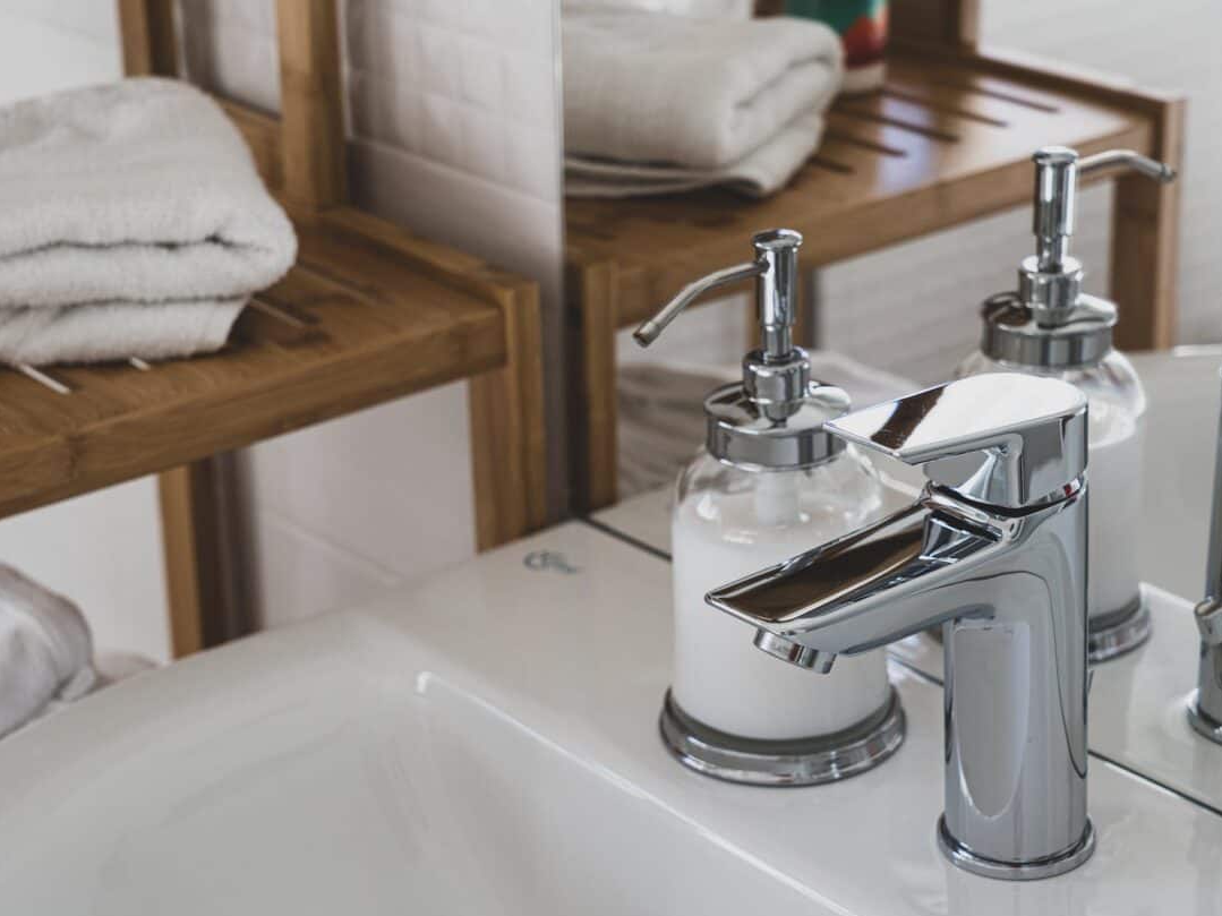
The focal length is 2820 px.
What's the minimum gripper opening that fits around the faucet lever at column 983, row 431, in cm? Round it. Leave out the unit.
4
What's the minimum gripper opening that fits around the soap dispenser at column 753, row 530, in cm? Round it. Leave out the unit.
7
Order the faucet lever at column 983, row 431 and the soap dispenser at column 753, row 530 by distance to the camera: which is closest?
faucet lever
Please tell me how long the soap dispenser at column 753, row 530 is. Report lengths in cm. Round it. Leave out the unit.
19
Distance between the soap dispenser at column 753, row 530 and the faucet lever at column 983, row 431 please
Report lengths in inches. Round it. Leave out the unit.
6
